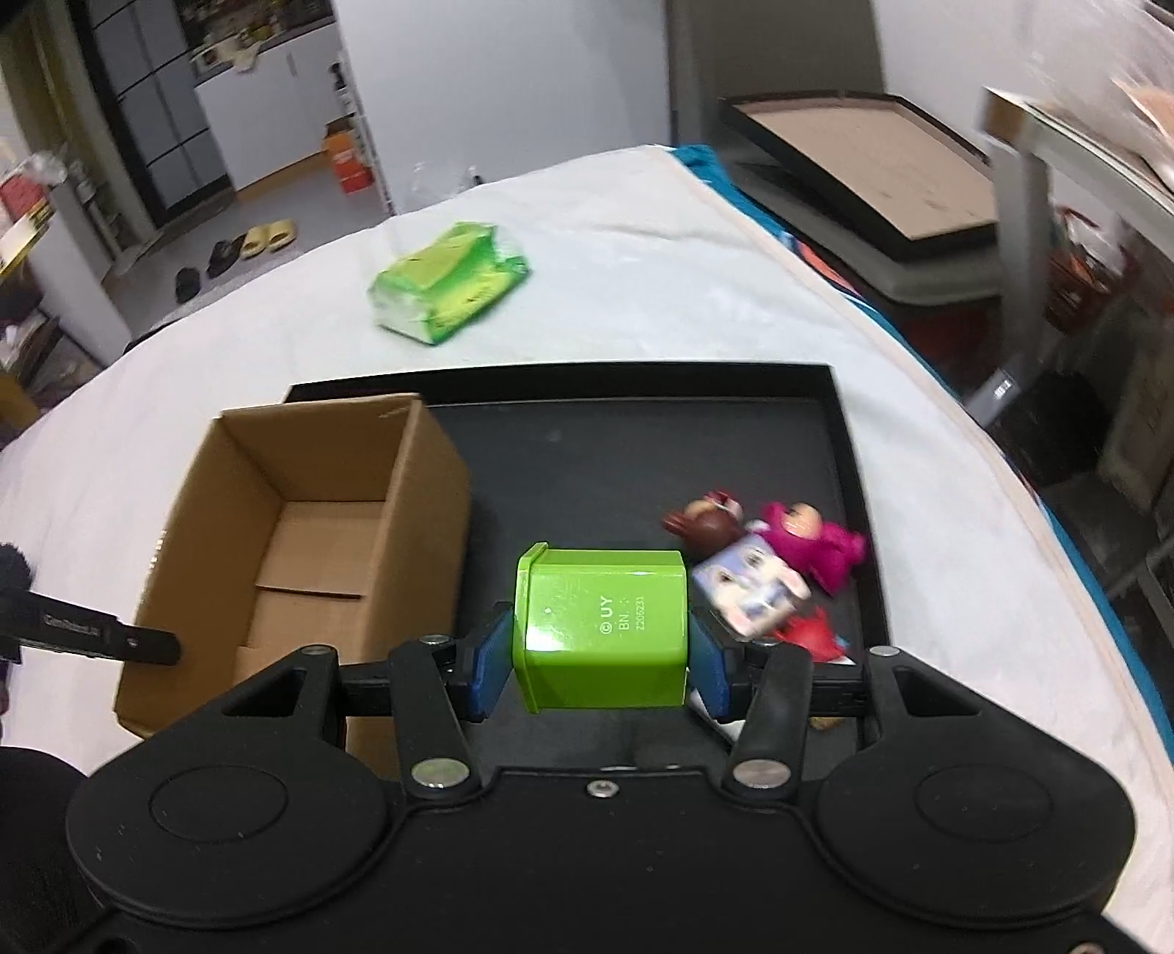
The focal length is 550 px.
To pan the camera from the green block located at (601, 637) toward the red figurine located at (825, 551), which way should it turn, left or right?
right

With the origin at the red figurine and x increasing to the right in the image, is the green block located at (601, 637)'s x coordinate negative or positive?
negative

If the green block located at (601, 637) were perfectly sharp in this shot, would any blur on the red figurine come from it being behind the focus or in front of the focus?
behind the focus

